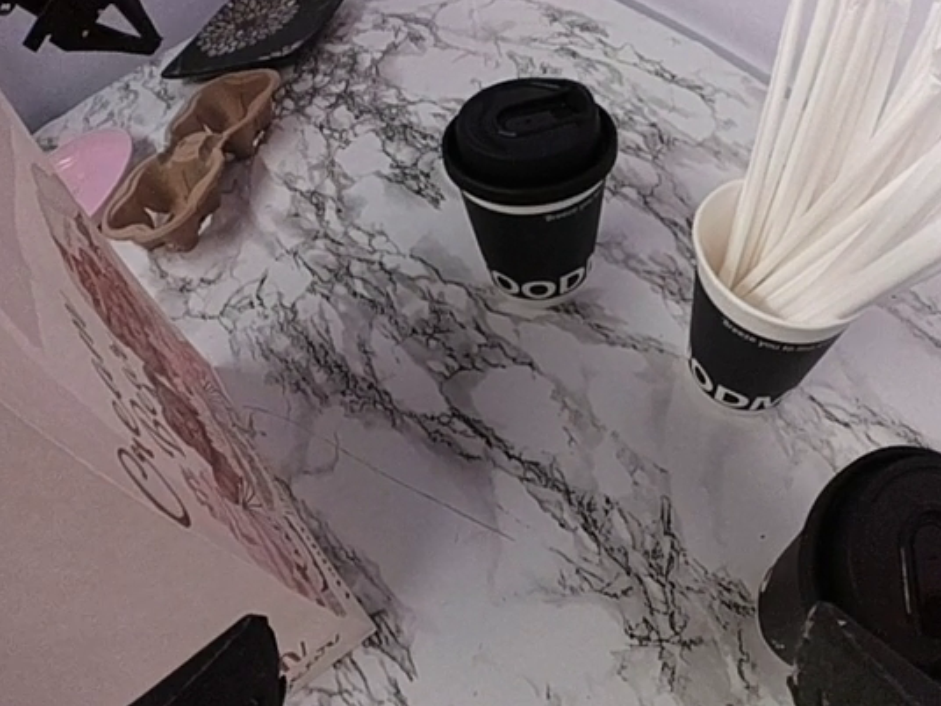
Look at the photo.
Calculate the tool-frame translation, excluding approach, that aligns the gripper with the takeout coffee near (x=531, y=148). Roughly is fine. Say it as you would aloud. Answer: left: zero centimetres, then up: five centimetres
What's the approach distance from the fingertips to the paper bag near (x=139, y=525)? Roughly is fine. Say it as you would aloud. Answer: two centimetres
For alignment with the paper bag, is a left correction of the hand required? Answer: yes
What's the camera's distance to the takeout coffee near (x=531, y=148)? Roughly is fine. Say it as you would aloud. Answer: twenty-seven centimetres
